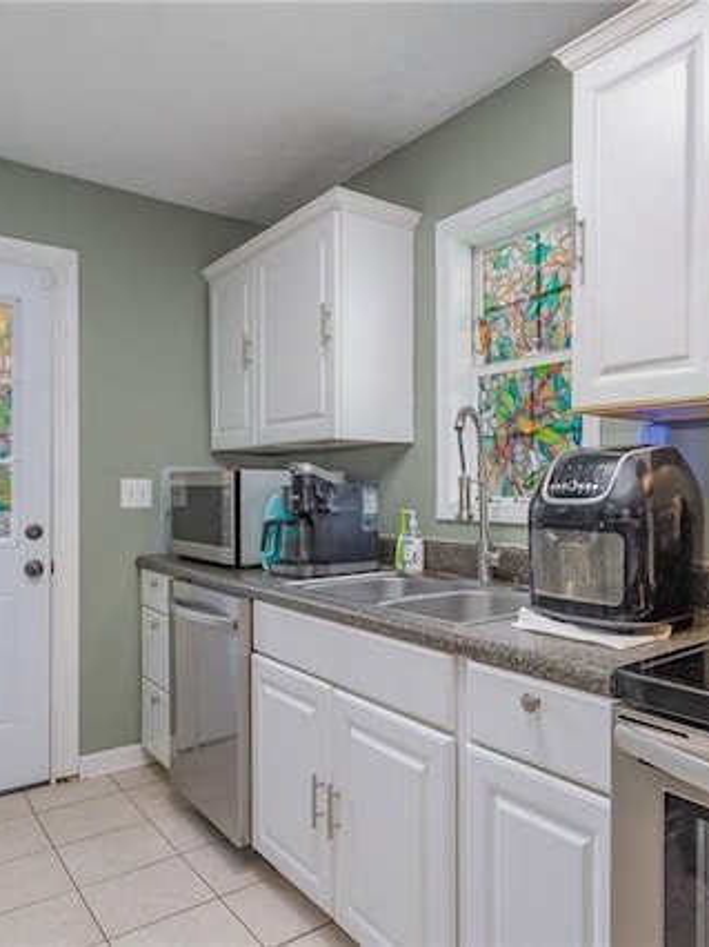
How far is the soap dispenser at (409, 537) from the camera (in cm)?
232.0
